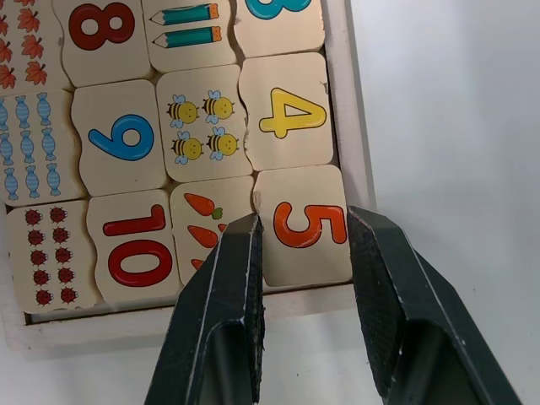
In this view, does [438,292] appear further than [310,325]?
No

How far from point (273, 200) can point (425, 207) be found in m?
0.05

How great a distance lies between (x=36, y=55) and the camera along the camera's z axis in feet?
0.35

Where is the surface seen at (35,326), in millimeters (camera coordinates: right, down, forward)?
(-84, 45, 116)

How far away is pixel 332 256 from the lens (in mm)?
106

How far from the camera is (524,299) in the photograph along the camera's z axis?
109 millimetres

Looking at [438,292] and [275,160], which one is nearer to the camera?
[438,292]

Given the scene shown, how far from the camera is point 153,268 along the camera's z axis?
10.9cm

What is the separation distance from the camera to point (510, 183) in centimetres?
10.7

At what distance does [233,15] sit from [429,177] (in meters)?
0.08

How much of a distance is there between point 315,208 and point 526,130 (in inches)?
2.92

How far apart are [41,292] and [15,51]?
0.265 feet

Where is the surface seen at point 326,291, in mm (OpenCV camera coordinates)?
(19, 31, 110)

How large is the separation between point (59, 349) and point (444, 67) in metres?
0.16

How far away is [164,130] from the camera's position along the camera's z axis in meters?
0.11

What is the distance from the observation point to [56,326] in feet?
0.38

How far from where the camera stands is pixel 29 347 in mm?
116

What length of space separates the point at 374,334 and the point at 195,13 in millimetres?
106

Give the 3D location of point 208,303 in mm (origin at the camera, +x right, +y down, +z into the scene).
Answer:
(-12, 20, 64)

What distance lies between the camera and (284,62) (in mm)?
104
